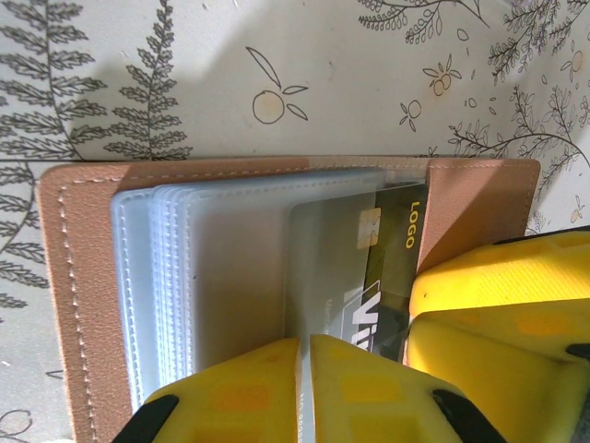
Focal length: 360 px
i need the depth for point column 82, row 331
around 74 mm

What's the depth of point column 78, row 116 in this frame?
around 67 mm

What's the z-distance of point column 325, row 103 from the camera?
around 95 mm

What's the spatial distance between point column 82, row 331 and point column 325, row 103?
around 78 mm

